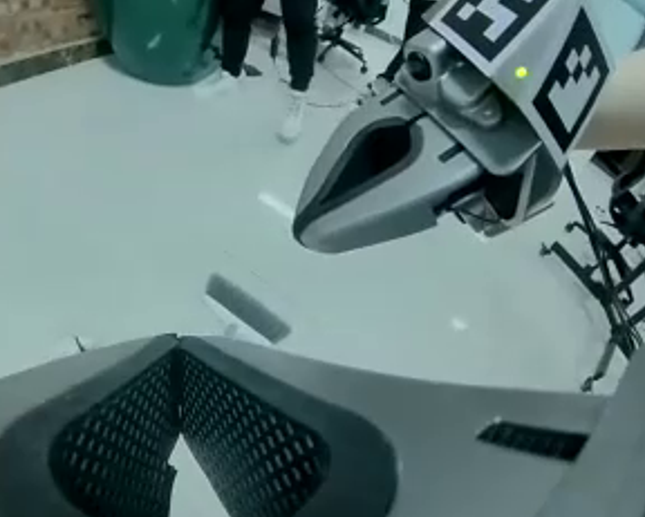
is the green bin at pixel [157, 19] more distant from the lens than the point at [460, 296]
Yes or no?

No.

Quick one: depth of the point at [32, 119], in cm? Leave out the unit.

87.0

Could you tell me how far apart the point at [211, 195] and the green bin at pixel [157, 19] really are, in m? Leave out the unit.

0.772

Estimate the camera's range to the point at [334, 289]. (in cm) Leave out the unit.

111.4

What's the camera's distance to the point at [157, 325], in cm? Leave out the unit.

78.0

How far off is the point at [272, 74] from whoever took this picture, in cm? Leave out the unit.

190.2

